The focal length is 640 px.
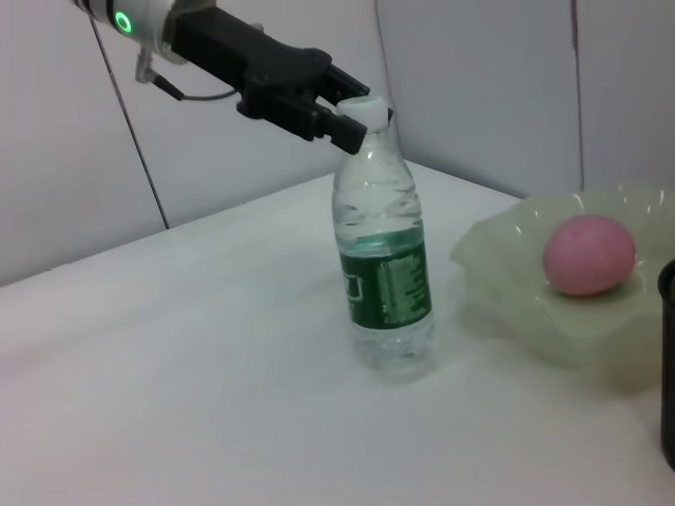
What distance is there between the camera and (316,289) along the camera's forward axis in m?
0.615

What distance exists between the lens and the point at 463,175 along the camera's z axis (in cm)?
81.6

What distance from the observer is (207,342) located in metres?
0.567

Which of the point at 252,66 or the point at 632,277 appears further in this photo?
the point at 632,277

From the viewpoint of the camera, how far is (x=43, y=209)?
2.598ft

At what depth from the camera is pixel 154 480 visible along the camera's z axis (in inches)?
16.49

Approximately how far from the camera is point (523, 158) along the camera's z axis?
67.9cm

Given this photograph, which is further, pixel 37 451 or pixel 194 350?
pixel 194 350

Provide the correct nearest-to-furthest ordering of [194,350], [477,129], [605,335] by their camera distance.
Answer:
[605,335]
[194,350]
[477,129]

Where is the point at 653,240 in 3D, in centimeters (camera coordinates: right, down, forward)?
(24.6, -1.1, 51.3)

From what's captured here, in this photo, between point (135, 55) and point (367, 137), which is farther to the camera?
point (135, 55)

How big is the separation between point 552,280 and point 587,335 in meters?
0.126

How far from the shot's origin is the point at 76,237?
0.821 meters

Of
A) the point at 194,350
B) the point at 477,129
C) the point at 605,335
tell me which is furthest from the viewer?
the point at 477,129

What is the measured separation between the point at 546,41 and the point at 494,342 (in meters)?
0.285

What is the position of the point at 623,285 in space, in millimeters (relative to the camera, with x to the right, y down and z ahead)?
(216, 24, 498)

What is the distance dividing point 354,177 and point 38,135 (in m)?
0.511

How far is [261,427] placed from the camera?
1.462 feet

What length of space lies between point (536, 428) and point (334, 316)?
0.217 meters

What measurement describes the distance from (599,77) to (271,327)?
13.79 inches

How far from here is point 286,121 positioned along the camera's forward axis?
0.411 metres

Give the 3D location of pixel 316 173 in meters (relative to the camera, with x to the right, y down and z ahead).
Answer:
(-0.041, -0.119, 0.933)

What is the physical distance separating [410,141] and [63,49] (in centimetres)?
46.2
